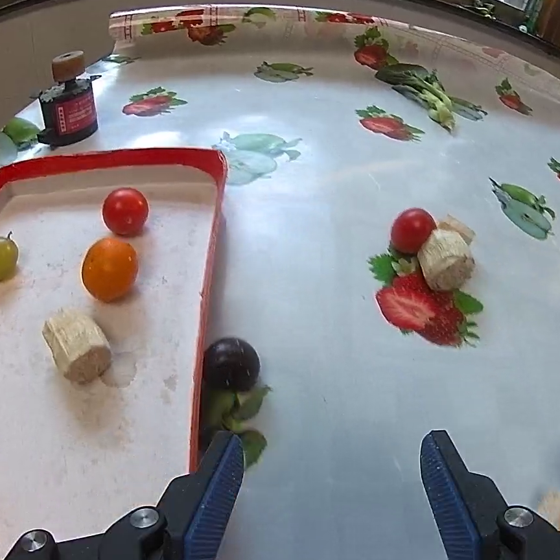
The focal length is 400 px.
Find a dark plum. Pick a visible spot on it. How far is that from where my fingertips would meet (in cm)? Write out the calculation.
Where the fingertips would meet: at (329, 440), depth ≈ 13.1 cm
Dark plum: at (231, 363), depth ≈ 17.7 cm
Forward = object depth - fingertip depth = 17.7 - 13.1 = 4.6 cm
Right of the fingertips ≈ -4.4 cm
Down from the fingertips ≈ -2.2 cm
Total distance = sqrt(forward^2 + right^2 + down^2) = sqrt(4.6^2 + (-4.4)^2 + (-2.2)^2) = 6.7 cm
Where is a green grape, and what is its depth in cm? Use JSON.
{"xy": [1, 258], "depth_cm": 18.7}
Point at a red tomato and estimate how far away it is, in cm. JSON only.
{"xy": [124, 211], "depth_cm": 21.9}
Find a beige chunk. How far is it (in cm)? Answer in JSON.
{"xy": [77, 346], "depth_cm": 15.8}
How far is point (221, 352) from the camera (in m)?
0.177
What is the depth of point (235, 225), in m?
0.260
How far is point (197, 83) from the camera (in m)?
0.407
